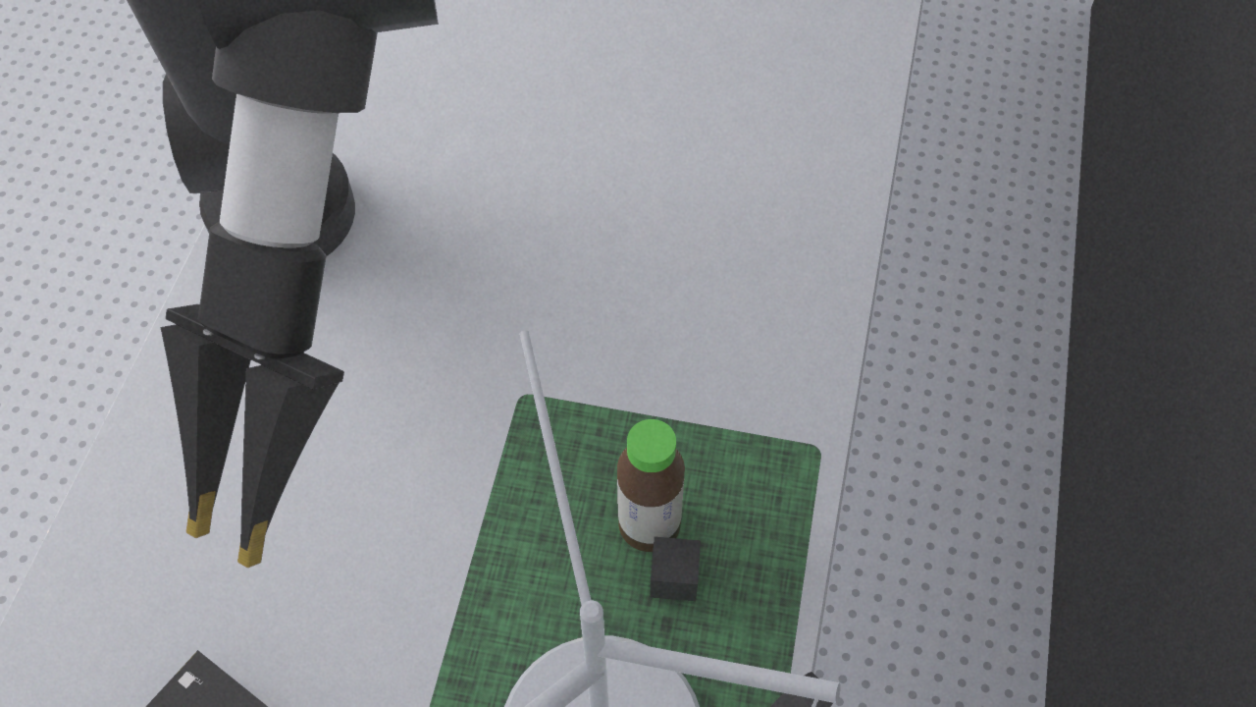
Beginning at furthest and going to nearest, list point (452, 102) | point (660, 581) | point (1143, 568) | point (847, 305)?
point (1143, 568) → point (452, 102) → point (847, 305) → point (660, 581)

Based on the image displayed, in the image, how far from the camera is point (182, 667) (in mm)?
794

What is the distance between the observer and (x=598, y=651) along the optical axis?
2.099 feet

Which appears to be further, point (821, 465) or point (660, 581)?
point (821, 465)

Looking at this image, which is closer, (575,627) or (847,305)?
(575,627)

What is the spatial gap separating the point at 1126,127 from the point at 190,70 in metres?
1.19

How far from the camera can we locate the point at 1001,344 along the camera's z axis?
5.465 ft

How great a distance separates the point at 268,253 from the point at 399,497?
34.4cm

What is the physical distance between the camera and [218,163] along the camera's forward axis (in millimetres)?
894

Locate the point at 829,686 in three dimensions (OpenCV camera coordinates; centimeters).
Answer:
(9.5, 15.7, 59.9)

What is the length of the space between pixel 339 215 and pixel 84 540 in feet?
0.98

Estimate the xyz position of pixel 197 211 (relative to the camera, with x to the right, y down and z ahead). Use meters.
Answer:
(-0.603, -0.199, 1.785)

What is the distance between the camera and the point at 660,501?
0.80m

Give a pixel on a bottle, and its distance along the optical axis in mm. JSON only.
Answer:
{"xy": [650, 485], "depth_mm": 789}

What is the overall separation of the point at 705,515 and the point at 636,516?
0.08m

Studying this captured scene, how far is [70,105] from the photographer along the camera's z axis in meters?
1.89

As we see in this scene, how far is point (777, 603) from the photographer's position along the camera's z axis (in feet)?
2.79

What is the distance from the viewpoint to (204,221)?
0.98 meters
